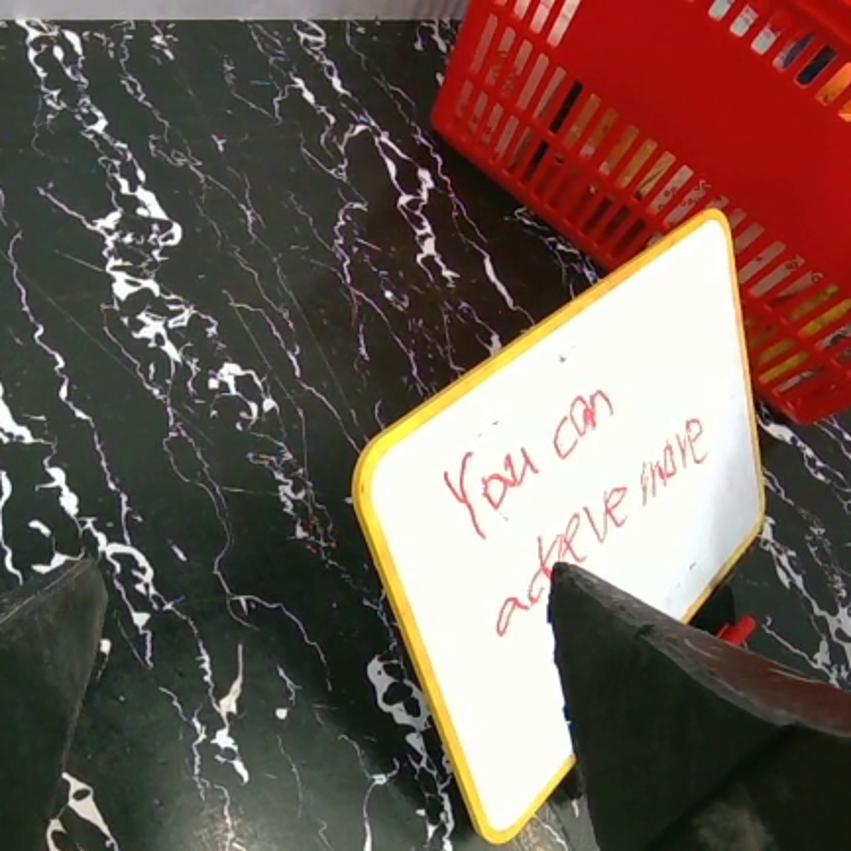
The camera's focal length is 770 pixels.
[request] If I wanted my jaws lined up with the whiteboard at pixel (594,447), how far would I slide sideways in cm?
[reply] 12.7 cm to the right.
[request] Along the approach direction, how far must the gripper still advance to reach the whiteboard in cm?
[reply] 16.5 cm.
